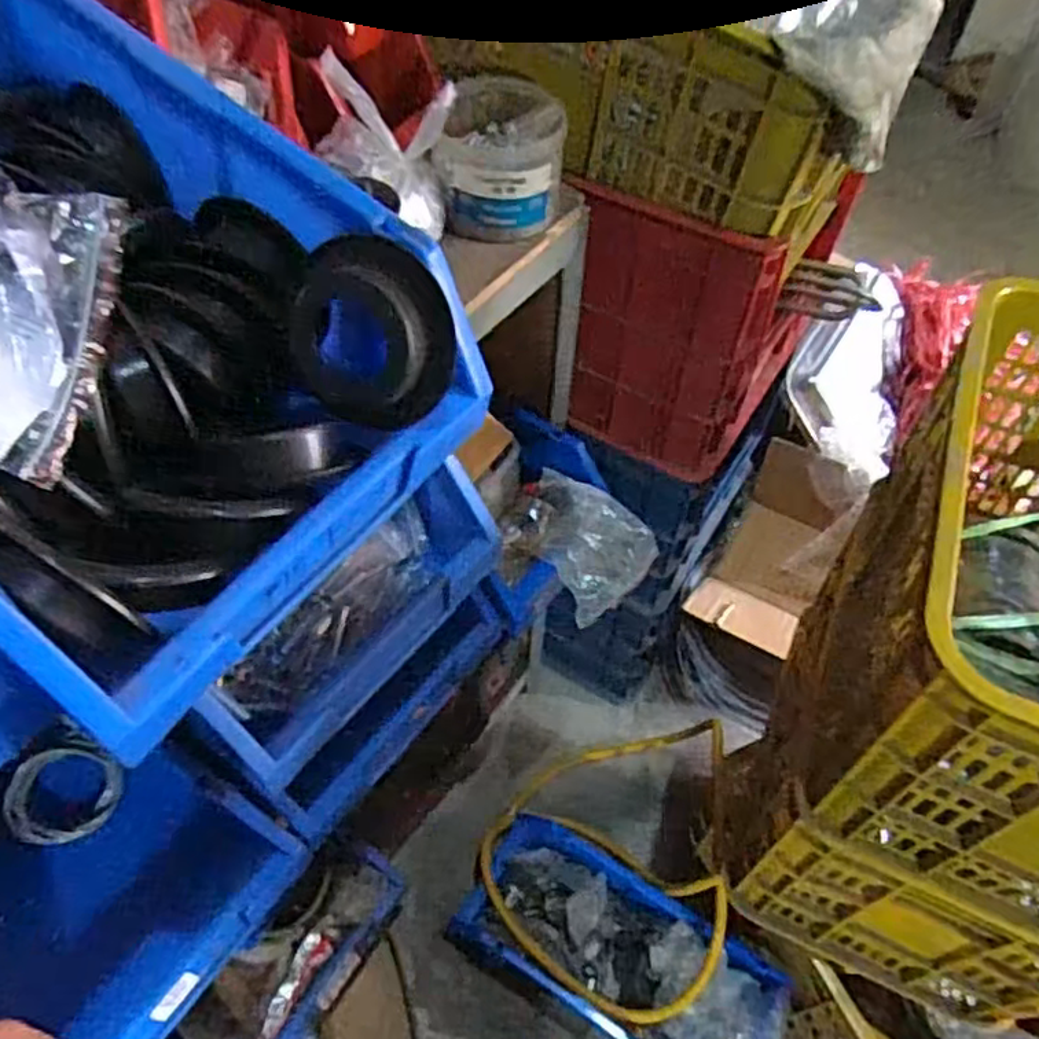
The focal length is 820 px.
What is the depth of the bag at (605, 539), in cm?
95.1
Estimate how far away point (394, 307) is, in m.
0.459
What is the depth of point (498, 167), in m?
0.657
